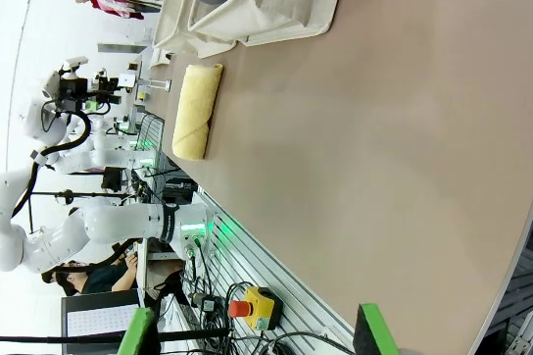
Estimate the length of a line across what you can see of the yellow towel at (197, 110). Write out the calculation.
Actual size: about 7.4 cm
Edges: (178, 106), (211, 113)
Size in pixels = sqrt((211 - 178)^2 + (113 - 106)^2) = 34 px
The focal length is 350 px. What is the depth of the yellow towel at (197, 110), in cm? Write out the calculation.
Distance from the camera = focal length * actual size / size in pixels = 350 * 7.4 / 34 = 76.2 cm
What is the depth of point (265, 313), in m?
0.742
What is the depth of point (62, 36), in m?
4.262
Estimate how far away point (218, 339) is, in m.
0.982
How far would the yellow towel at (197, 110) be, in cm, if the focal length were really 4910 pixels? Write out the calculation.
Distance from the camera = focal length * actual size / size in pixels = 4910 * 7.4 / 34 = 1068.6 cm
